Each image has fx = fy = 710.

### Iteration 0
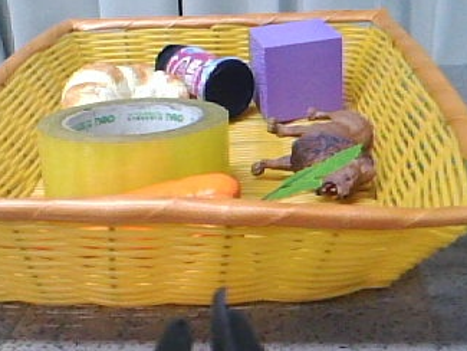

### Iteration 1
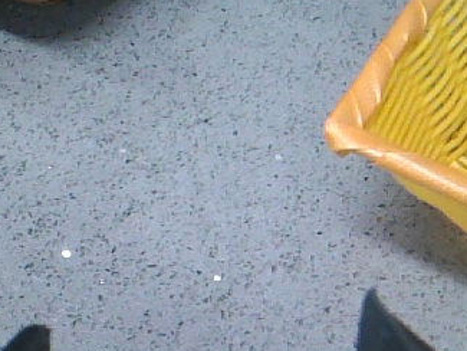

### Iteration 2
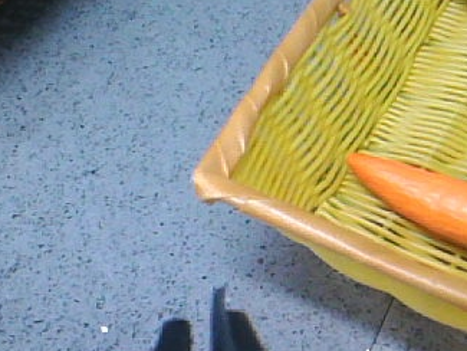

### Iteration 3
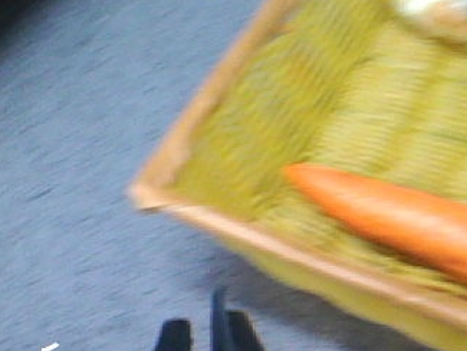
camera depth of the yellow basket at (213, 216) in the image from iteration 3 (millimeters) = 266
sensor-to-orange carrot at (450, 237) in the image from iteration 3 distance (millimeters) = 306
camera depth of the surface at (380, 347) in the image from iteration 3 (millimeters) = 322
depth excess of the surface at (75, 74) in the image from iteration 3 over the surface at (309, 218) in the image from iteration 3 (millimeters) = 97
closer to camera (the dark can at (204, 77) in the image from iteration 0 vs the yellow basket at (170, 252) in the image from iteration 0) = yellow basket
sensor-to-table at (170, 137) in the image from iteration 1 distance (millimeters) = 365
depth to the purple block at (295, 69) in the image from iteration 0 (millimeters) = 522
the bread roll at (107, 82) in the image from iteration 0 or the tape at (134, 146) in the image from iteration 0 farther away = bread roll
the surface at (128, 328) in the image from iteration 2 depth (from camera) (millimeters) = 317
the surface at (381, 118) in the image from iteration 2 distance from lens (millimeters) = 372
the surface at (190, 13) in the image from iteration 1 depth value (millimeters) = 416
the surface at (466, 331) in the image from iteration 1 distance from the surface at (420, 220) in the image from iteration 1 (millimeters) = 54
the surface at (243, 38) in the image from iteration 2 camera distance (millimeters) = 432
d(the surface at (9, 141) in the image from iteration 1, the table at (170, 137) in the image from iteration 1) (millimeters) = 87
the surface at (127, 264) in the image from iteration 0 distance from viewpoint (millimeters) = 287
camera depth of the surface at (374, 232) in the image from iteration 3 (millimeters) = 323
